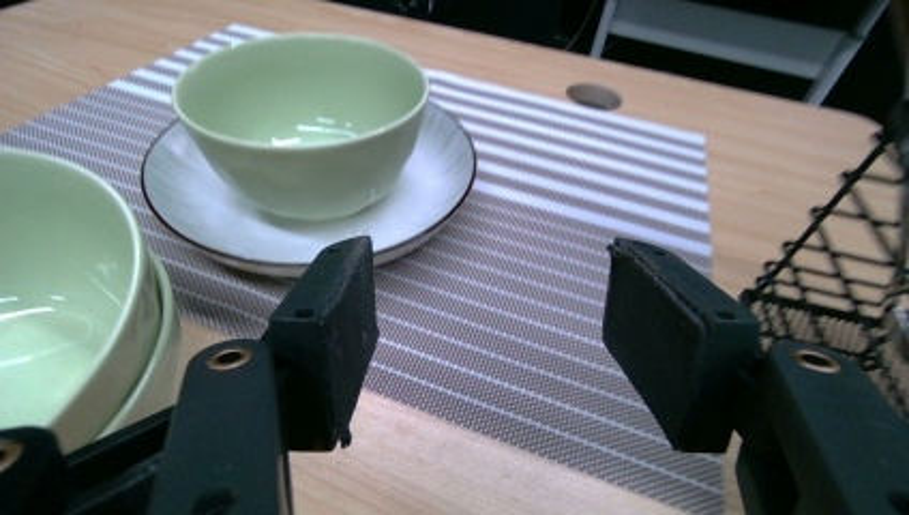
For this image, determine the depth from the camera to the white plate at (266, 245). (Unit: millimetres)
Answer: 241
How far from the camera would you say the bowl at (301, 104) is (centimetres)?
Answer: 28.2
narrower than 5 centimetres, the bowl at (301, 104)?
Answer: No.
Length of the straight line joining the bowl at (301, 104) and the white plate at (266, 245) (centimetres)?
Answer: 9.6
